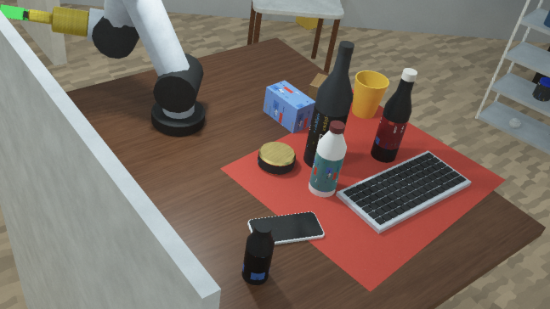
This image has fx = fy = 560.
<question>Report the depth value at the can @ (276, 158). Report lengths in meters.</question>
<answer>1.24 m.</answer>
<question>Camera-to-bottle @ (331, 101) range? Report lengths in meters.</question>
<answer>1.16 m.</answer>
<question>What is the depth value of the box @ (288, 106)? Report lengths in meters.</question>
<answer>1.35 m.</answer>
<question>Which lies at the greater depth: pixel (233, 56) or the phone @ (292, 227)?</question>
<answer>Pixel (233, 56).</answer>
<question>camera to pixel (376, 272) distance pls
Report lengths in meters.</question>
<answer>1.06 m.</answer>
